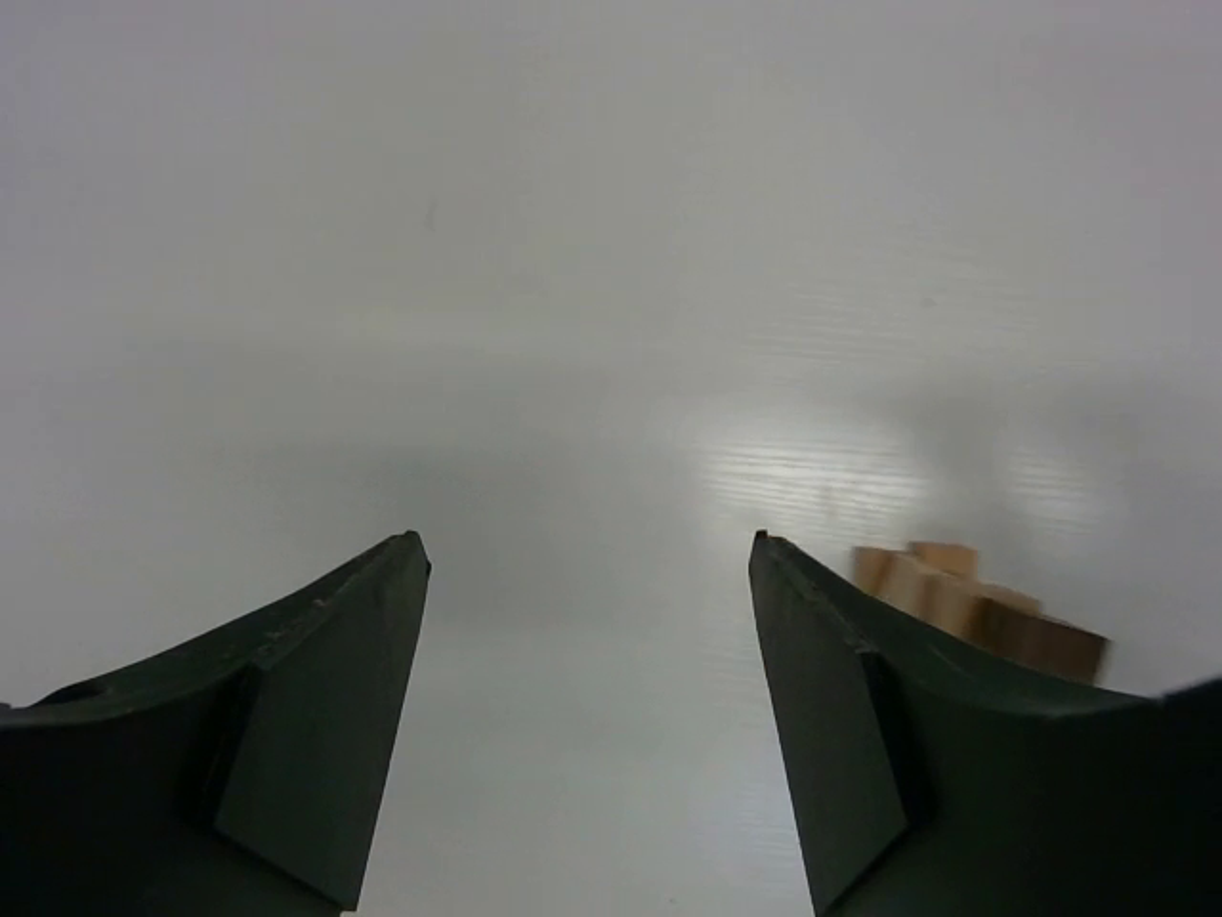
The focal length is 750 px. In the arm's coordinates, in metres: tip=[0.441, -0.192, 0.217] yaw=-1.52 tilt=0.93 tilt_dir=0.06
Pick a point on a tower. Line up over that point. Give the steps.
Tower: pixel (965, 602)
Going straight down, the gripper lands at: (608, 523)
Error right in the image ≈ 0.133 m
Error up in the image ≈ -0.028 m
Image right, in the arm's axes = (cos(yaw), sin(yaw)) = (cos(-1.52), sin(-1.52)) = (0.051, -0.999)
Image up, in the arm's axes = (-sin(yaw), cos(yaw)) = (0.999, 0.051)
Move = error right × image right + error up × image up = 0.133 × (0.051, -0.999) + (-0.028) × (0.999, 0.051) = (-0.021, -0.134) m
New position = tip + move = (0.441, -0.192) + (-0.021, -0.134) = (0.420, -0.326) m
Length of the move = √((-0.021)² + (-0.134)²) = 0.136 m
Lined up already (within 0.02 m)? 0.136 ≥ 0.02, so no
